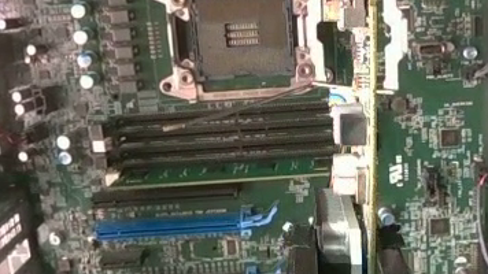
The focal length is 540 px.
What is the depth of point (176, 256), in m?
0.34
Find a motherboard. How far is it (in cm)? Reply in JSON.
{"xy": [176, 89], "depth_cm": 32.1}
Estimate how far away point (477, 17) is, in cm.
31.8
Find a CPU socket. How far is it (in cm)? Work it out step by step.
Location: (243, 41)
Edges: (169, 39), (315, 27)
Span in the image = sqrt((315 - 169)**2 + (39 - 27)**2) = 146 px
Real span ~ 8.5 cm
Distance from the camera = focal length * real span / span in the image = 540 * 8.5 / 146 = 31.4 cm
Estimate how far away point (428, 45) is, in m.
0.31
